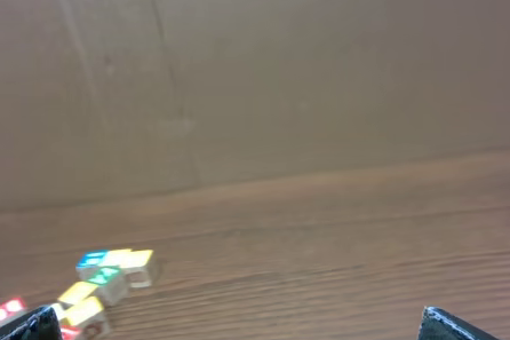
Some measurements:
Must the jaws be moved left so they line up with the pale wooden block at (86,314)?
yes
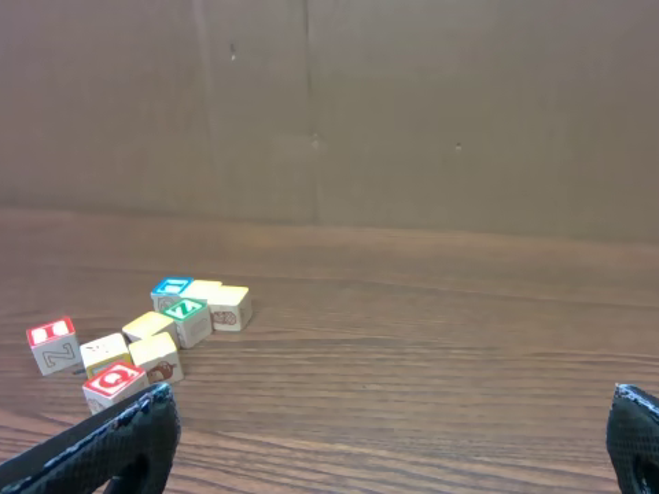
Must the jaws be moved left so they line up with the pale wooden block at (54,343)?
yes
